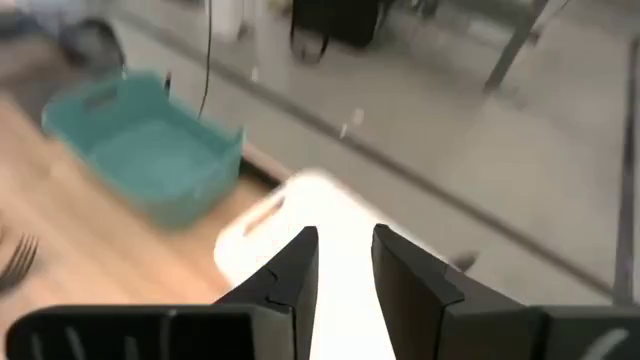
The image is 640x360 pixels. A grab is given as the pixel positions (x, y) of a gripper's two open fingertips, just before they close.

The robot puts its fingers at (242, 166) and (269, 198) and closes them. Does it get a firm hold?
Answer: No

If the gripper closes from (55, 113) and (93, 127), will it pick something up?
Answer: Yes

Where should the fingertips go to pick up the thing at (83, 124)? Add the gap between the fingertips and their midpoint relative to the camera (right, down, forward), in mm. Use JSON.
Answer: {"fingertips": [[80, 183], [105, 168]], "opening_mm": 28, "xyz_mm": [-240, -6, 345]}

